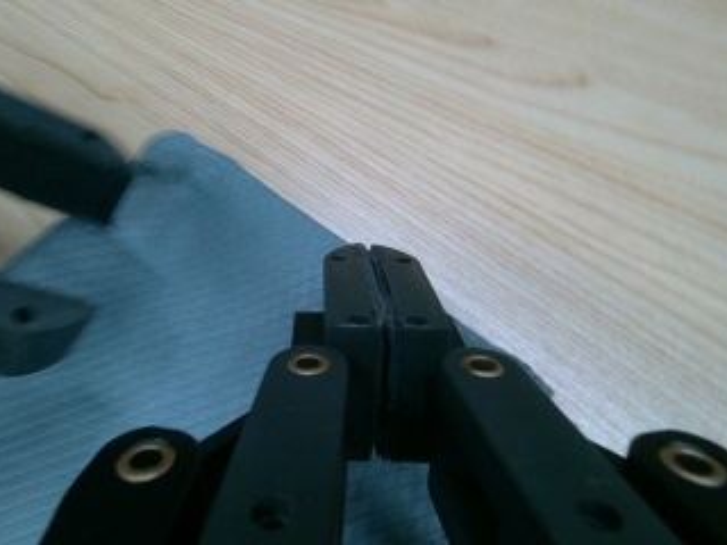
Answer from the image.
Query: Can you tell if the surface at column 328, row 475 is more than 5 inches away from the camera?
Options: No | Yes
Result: No
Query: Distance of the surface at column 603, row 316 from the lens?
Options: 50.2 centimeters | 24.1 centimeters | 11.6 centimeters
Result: 11.6 centimeters
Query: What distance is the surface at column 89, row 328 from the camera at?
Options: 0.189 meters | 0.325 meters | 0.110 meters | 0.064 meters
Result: 0.110 meters
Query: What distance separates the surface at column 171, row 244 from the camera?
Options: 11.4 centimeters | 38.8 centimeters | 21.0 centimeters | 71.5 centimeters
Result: 11.4 centimeters
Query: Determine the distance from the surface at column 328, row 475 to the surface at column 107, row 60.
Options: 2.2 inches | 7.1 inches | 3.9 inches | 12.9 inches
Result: 7.1 inches
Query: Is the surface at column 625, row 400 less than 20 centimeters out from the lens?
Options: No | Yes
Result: Yes
